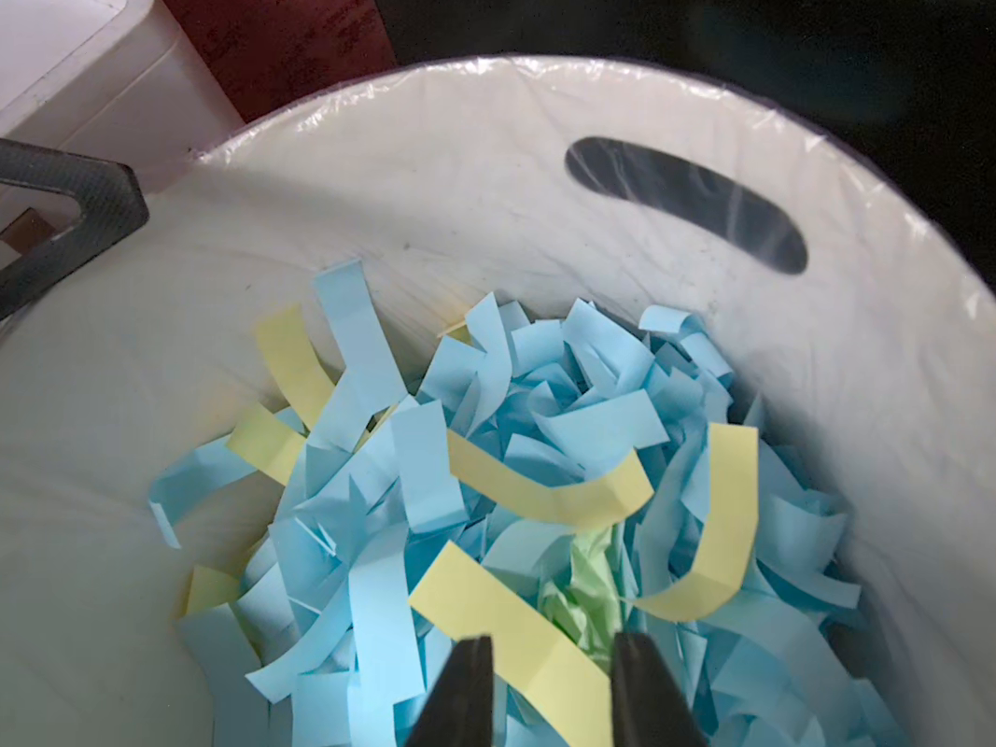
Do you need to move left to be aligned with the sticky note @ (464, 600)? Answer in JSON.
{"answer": true}
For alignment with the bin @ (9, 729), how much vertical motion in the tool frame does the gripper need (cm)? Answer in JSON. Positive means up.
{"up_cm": -7.3}
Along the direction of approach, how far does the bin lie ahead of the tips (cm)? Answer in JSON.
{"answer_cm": 3.7}
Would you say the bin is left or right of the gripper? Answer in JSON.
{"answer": "left"}
